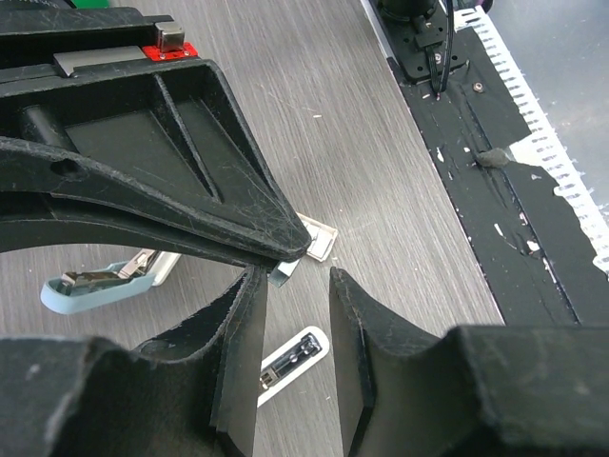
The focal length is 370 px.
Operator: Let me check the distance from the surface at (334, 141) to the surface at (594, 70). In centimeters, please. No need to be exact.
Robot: I'd say 29 centimeters.
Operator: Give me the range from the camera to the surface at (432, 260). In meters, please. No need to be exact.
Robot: I'd estimate 0.36 meters.
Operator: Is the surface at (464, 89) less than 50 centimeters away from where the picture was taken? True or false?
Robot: True.
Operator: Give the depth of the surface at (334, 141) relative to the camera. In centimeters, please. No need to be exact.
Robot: Its depth is about 40 centimeters.
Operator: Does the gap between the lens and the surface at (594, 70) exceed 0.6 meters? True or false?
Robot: False.
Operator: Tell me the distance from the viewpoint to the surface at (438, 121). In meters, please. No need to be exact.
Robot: 0.40 meters, roughly.
